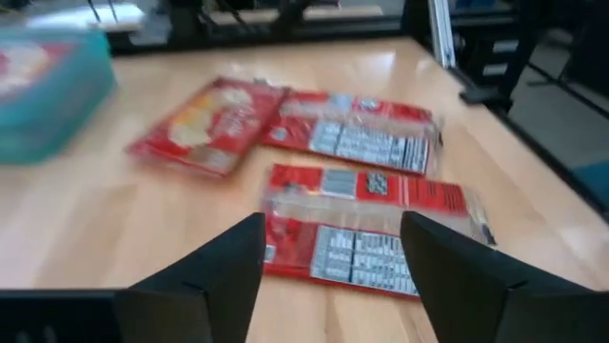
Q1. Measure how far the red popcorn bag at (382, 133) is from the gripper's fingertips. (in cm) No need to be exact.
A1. 21

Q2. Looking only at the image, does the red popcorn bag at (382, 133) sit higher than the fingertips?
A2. yes

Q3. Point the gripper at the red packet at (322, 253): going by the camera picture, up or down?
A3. down

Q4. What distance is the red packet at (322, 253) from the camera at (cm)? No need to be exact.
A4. 21

